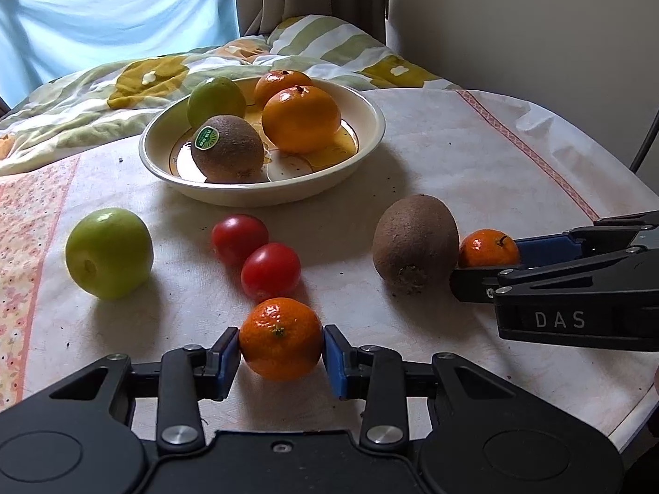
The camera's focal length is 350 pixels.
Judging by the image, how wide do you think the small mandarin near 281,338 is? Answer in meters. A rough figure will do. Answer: 0.03 meters
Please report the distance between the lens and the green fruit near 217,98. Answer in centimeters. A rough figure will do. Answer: 27 centimeters
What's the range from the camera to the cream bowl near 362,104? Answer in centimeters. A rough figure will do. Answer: 28 centimeters
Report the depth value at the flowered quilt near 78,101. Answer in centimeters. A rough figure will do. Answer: 86 centimeters
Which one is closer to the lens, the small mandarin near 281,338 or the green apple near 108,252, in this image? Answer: the small mandarin
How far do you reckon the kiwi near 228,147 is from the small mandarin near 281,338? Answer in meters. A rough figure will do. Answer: 0.14 meters
